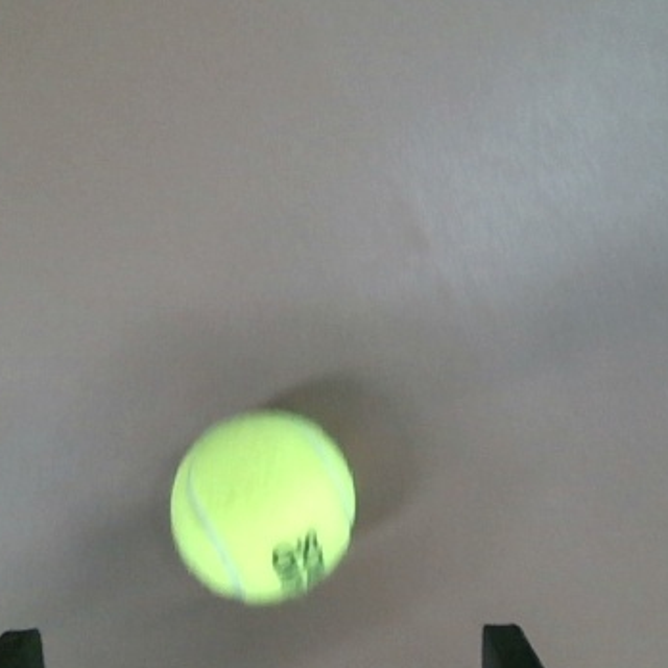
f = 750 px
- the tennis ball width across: 0.064 m
